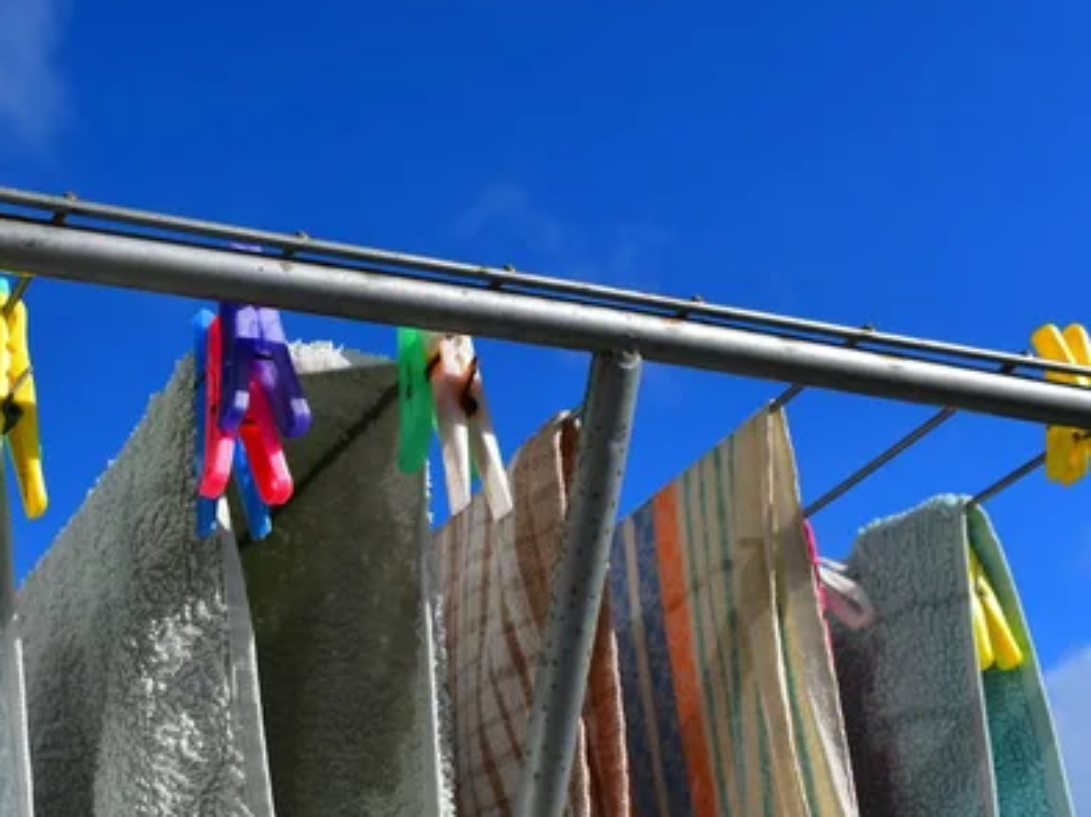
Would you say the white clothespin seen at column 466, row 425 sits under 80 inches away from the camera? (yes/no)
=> Yes
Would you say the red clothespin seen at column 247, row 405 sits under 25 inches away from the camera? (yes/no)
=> No
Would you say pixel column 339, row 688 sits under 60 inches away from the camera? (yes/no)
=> Yes
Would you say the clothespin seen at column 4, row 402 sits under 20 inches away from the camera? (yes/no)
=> No
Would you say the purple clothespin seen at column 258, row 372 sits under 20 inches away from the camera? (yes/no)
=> No
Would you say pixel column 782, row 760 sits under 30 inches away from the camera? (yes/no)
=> No
